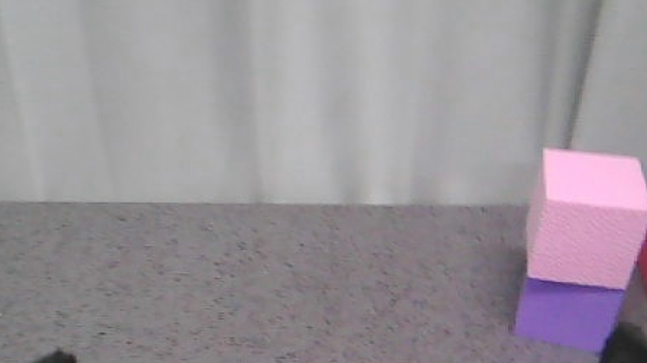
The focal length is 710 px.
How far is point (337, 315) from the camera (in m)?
0.501
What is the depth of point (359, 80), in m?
0.556
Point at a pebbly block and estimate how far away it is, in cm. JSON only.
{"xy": [589, 214], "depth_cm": 41.2}
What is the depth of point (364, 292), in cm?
52.2
